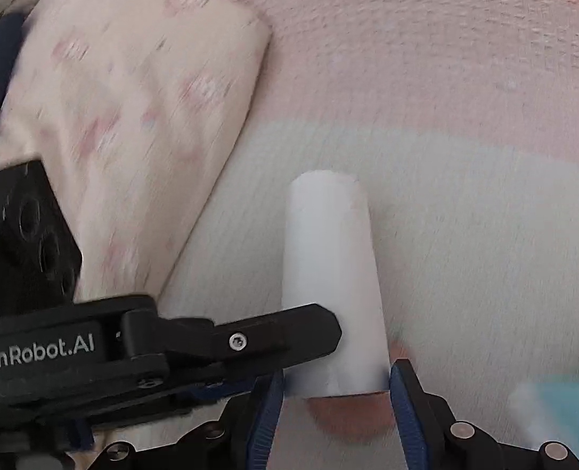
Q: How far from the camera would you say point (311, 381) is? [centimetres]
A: Estimated at 11.9 cm.
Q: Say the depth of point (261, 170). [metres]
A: I'd estimate 0.264 m.
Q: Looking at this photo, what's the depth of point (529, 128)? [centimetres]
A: Maybe 18.0 cm.
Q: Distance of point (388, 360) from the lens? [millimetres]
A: That's 128 mm.
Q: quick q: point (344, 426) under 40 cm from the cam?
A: Yes.
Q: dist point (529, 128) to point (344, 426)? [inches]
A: Roughly 9.2 in.
